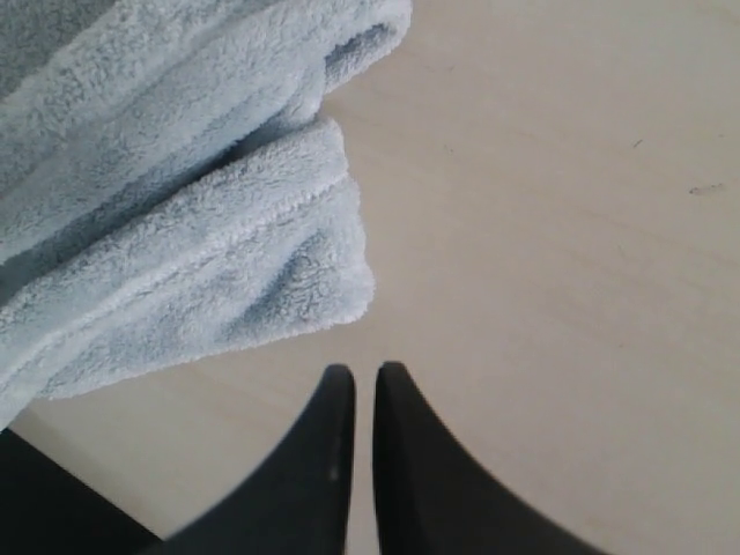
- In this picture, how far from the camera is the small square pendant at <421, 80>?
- I can't tell, because I don't see any small square pendant.
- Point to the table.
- <554, 231>
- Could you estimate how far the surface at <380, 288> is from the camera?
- roughly 233 mm
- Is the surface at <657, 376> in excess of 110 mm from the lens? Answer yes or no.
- yes
